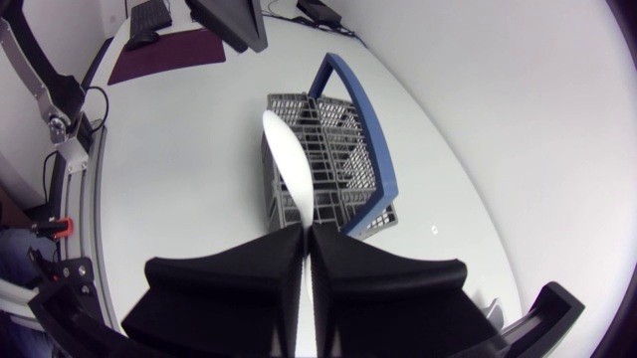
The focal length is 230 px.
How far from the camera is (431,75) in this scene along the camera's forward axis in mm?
613

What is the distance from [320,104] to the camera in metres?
0.347

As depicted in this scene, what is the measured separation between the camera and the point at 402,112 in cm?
62.1

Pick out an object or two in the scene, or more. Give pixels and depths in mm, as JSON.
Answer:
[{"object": "basket", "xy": [333, 174], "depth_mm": 279}]

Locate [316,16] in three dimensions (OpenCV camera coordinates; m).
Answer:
(0.028, -0.646, 0.812)

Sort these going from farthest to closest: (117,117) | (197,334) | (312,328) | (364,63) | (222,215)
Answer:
1. (364,63)
2. (117,117)
3. (222,215)
4. (312,328)
5. (197,334)

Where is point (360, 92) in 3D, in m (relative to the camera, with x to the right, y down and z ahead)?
(0.053, -0.077, 0.220)

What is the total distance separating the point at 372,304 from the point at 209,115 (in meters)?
0.461

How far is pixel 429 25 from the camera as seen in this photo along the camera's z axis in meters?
0.548

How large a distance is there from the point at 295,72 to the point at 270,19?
0.395 meters

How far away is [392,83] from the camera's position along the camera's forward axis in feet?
2.333

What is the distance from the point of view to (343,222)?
0.245 meters

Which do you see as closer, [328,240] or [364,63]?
[328,240]

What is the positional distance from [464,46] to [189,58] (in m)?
0.779

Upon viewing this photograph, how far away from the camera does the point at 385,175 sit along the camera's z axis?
0.179 m

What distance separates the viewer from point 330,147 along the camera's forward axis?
11.97 inches

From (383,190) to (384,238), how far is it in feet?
0.828

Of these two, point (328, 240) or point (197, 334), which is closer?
point (197, 334)
